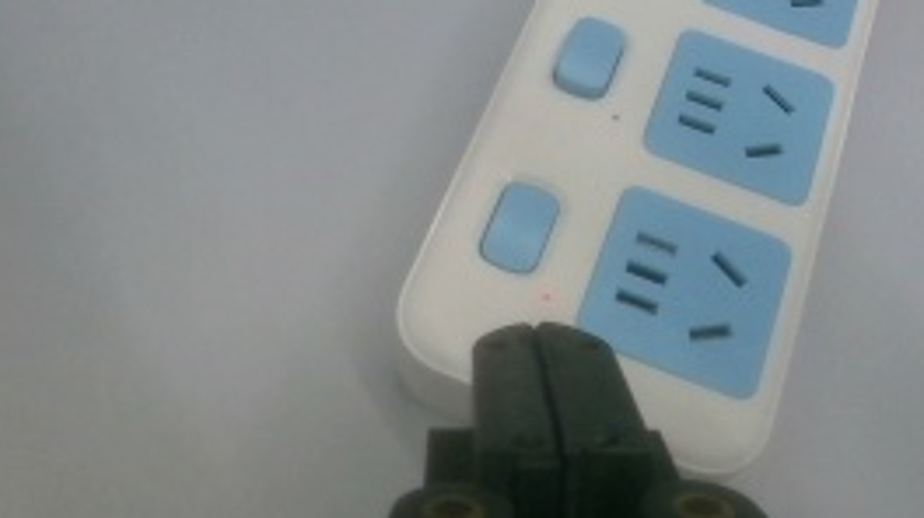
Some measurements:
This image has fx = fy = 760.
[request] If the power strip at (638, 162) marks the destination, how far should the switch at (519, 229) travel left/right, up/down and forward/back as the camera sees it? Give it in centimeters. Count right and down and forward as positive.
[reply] [+2.4, -1.4, +0.7]
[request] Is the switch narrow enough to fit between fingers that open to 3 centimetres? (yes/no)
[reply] Yes
